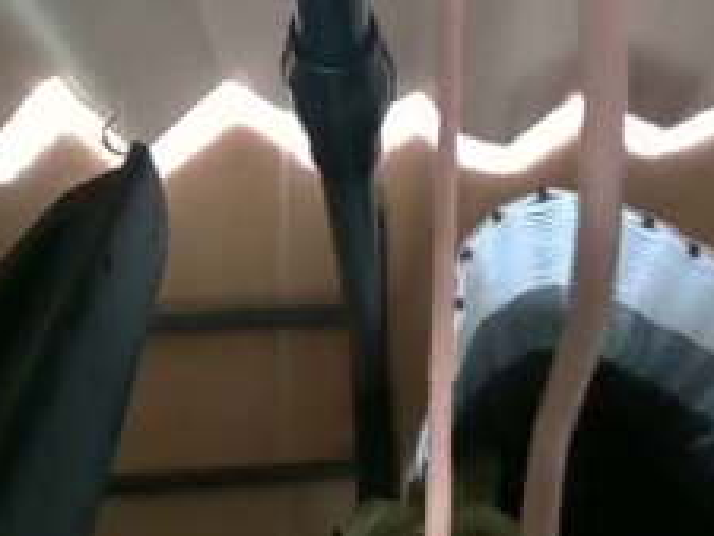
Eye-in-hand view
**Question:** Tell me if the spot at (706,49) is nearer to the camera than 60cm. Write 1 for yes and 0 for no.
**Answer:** 0

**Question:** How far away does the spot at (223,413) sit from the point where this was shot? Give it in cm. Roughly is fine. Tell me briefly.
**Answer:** 98cm or so.

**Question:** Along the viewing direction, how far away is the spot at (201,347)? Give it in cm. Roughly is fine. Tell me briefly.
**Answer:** Around 99cm.

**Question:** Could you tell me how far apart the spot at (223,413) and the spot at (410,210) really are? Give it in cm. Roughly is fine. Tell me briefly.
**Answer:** Somewhere around 26cm.

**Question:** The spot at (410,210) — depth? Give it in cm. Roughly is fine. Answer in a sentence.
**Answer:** It's roughly 99cm from the lens.

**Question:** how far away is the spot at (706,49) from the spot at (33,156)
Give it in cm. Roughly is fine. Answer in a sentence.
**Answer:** I get 64cm.

